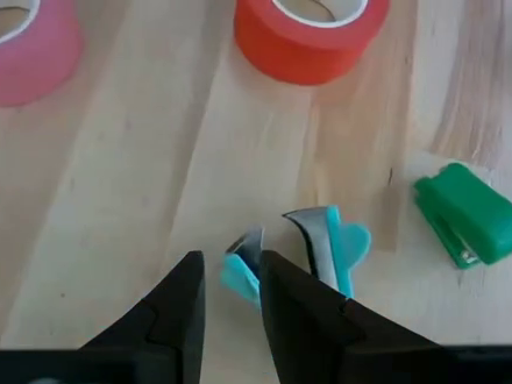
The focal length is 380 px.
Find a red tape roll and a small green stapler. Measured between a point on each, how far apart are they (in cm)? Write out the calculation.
Red tape roll: pixel (311, 34), depth ≈ 14.0 cm
Small green stapler: pixel (473, 214), depth ≈ 13.3 cm
Offset across the image ≈ 8.7 cm
Depth offset = 14.0 - 13.3 = 0.7 cm
Straight-line distance = √(offset across the image² + depth offset²) = √(8.7² + 0.7²) = 8.7 cm
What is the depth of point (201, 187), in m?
0.143
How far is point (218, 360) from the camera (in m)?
0.127
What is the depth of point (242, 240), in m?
0.134
